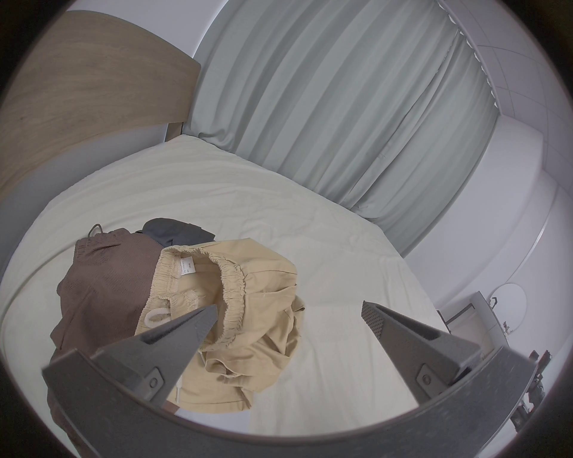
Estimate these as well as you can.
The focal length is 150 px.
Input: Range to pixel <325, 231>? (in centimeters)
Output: 73
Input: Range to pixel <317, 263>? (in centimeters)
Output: 51
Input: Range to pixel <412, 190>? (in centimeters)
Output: 127
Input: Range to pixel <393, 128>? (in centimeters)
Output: 93
